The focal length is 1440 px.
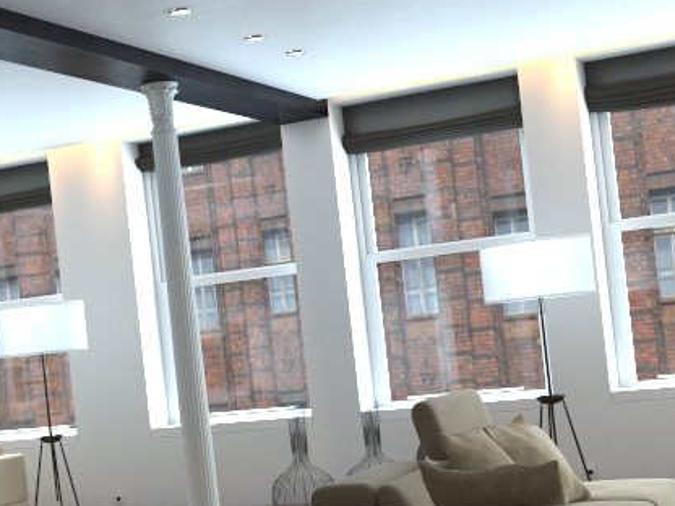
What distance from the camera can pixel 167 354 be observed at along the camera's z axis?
11694 millimetres

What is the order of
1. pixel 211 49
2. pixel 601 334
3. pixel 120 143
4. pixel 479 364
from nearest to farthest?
pixel 211 49, pixel 601 334, pixel 479 364, pixel 120 143

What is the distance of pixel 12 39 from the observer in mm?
7097

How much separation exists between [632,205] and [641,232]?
0.70 feet

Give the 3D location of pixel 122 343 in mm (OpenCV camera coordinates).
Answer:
(-1730, 723, 11473)

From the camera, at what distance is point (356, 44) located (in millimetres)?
8825

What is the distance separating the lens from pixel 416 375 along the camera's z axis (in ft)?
35.9

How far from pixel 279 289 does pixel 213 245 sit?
70 centimetres

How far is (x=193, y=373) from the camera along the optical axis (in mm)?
8598

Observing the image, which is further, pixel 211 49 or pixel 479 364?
pixel 479 364

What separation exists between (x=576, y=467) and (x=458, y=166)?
7.84 feet

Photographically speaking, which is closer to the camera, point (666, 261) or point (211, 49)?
point (211, 49)

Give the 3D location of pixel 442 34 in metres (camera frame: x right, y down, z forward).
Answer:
(0.62, -1.31, 8.87)

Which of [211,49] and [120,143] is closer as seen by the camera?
[211,49]

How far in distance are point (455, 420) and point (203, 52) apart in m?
3.17

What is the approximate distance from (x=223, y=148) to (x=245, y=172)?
0.28 m

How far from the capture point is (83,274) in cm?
1161

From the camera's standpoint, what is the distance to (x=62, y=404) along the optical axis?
475 inches

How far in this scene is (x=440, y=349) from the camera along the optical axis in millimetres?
10879

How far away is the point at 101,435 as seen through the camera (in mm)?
11537

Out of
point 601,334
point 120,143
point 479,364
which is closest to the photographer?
point 601,334

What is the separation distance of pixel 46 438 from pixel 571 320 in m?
3.93

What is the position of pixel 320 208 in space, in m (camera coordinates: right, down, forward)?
(-0.13, -0.33, 10.88)
